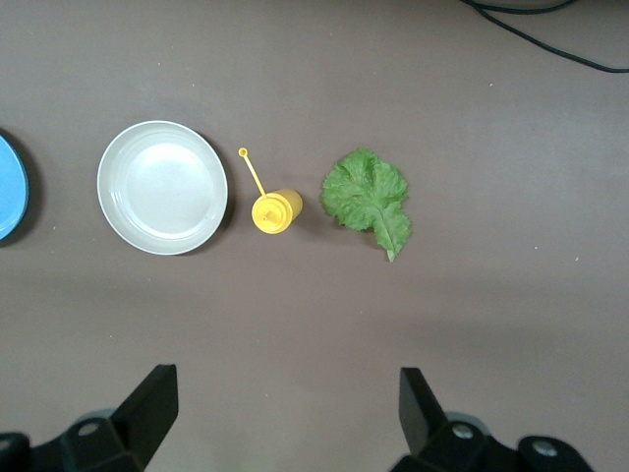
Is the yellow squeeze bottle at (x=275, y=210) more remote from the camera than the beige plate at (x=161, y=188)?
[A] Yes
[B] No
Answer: [B]
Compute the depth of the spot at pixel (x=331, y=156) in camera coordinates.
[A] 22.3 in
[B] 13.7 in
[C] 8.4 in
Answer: [A]
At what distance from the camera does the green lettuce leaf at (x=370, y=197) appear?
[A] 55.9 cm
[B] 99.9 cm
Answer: [A]
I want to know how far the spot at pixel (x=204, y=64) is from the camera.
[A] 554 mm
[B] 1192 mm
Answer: [A]
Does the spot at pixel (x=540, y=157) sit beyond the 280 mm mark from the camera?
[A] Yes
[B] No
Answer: [A]
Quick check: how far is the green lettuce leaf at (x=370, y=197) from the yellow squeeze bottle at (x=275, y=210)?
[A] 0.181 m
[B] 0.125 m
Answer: [A]
